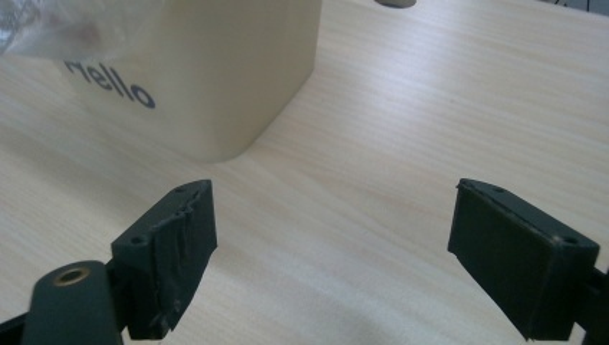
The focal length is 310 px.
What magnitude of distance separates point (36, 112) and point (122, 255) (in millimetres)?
230

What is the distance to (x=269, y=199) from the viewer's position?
0.618ft

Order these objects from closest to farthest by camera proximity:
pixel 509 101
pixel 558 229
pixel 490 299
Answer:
1. pixel 558 229
2. pixel 490 299
3. pixel 509 101

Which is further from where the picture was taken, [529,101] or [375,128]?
[529,101]

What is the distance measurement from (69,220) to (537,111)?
0.33m

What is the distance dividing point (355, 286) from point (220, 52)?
0.437 ft

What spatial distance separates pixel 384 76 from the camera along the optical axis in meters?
0.26

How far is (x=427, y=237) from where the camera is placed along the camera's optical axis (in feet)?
0.58

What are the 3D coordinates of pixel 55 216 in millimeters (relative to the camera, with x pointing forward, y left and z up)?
(177, 142, -25)

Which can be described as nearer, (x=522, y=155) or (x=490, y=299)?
(x=490, y=299)

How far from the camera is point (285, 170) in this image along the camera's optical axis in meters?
0.20

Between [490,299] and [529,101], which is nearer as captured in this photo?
[490,299]

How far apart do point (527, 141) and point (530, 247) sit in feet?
0.65

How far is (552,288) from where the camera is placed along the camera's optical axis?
64 millimetres

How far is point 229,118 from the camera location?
177 mm

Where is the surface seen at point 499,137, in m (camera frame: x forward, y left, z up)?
(0.227, -0.142, 0.026)

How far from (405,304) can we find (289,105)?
154mm

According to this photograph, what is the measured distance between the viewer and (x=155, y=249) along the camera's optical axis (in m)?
0.07

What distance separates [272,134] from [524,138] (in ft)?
0.60

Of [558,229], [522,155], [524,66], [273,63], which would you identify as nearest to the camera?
[558,229]

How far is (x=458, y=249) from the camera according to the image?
0.305 ft

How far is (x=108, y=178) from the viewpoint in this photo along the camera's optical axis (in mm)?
192

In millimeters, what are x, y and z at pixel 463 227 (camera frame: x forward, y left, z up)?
(90, -46, -16)
